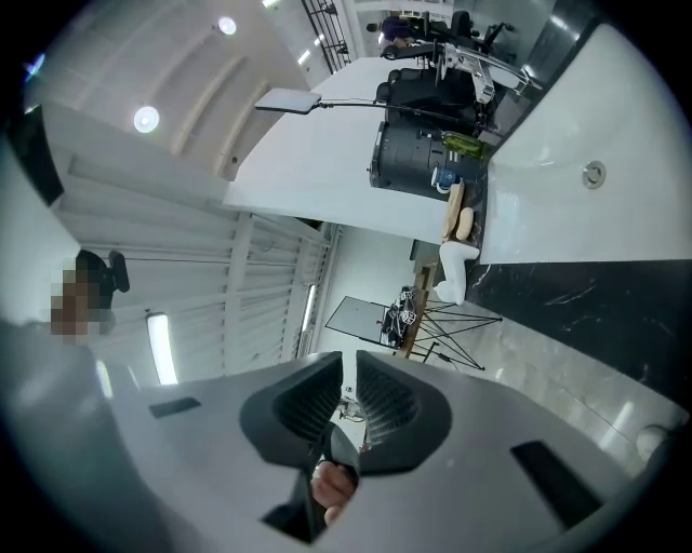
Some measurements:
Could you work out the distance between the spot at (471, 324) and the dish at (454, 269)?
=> I get 5.4 feet.
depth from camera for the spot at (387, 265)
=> Its depth is about 16.1 feet.
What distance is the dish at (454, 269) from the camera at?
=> 1.2 feet.
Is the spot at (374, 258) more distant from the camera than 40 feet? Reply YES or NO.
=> NO
